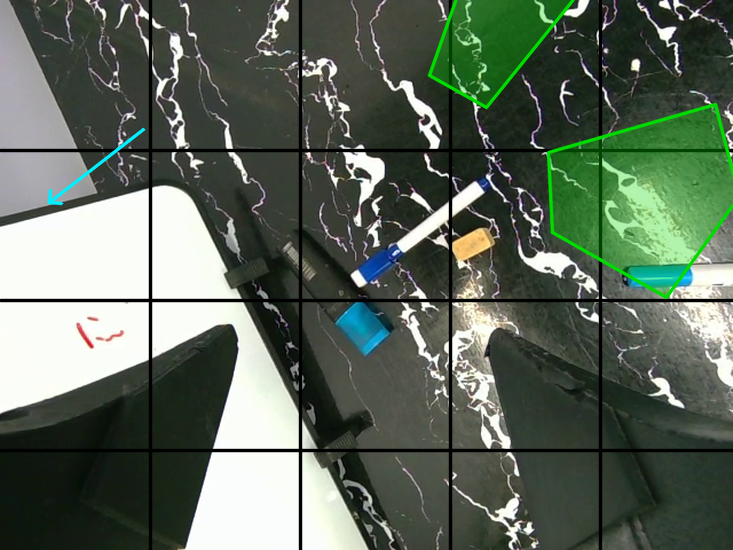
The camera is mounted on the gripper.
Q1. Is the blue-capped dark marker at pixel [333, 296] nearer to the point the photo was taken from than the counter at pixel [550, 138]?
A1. no

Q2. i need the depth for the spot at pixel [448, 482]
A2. ~32.4 centimetres

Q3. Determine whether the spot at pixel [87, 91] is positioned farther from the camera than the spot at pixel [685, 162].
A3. yes

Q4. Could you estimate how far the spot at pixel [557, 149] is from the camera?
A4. ~27.3 centimetres

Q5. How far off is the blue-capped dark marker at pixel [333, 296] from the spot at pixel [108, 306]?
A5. ~14.7 centimetres

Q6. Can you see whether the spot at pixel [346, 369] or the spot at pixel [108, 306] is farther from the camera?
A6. the spot at pixel [346, 369]

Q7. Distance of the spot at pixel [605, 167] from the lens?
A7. ~26.6 centimetres

